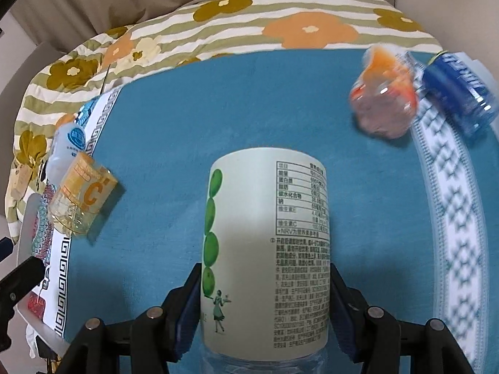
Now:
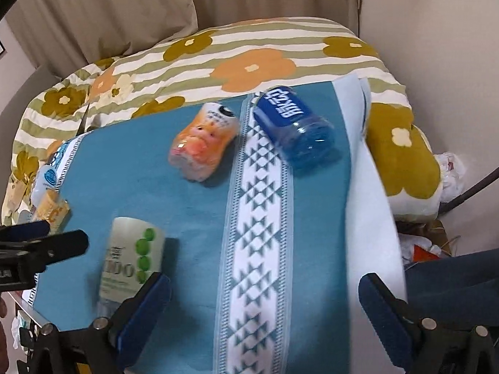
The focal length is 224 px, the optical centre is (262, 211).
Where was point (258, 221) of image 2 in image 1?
[455, 192]
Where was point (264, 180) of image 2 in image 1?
[445, 147]
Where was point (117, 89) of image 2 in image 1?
[139, 53]
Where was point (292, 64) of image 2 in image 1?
[353, 30]
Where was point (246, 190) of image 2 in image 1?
[435, 155]
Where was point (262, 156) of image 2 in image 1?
[433, 119]
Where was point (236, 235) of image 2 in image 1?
[442, 208]
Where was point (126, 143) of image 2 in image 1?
[215, 83]
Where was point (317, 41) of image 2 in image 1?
[368, 12]
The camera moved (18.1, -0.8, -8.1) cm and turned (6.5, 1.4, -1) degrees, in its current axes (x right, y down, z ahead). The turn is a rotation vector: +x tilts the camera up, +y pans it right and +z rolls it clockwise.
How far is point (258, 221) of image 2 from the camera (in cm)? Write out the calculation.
Same point in image 1: (455, 192)
Lens distortion: too large to triangulate
Estimated depth ≈ 23.6 cm
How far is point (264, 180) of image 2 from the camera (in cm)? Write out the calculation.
Same point in image 1: (445, 147)
Lens distortion: too large to triangulate
Estimated depth ≈ 25.4 cm
